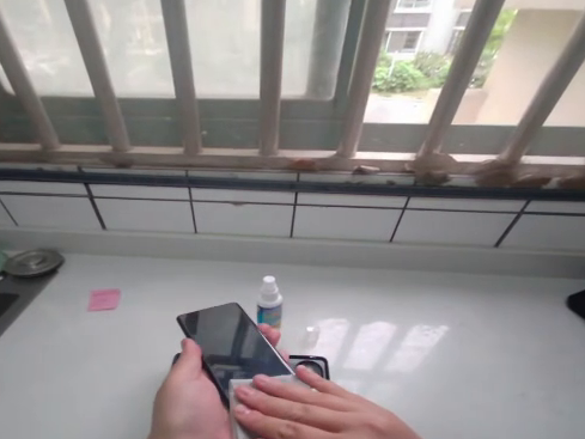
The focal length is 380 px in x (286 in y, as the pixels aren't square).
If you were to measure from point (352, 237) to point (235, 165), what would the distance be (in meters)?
0.225

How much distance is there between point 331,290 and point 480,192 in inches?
12.82

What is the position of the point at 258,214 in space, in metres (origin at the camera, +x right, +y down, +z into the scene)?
(-0.053, -0.008, 0.567)

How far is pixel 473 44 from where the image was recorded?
1.453ft

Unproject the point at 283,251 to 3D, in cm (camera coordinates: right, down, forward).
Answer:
(-1.6, 7.1, 62.1)

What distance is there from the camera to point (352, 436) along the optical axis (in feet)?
0.765

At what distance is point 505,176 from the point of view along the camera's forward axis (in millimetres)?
527

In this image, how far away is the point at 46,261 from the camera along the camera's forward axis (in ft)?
1.850

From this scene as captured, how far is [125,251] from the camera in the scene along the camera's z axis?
60.5 centimetres

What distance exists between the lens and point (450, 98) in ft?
1.577

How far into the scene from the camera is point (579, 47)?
44.8 cm

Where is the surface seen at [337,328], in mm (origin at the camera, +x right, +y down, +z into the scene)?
(97, 322, 830)

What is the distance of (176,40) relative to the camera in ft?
1.426

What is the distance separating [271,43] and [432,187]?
0.296 meters

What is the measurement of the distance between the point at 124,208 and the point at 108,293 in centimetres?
17.3

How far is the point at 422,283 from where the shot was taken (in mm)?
663
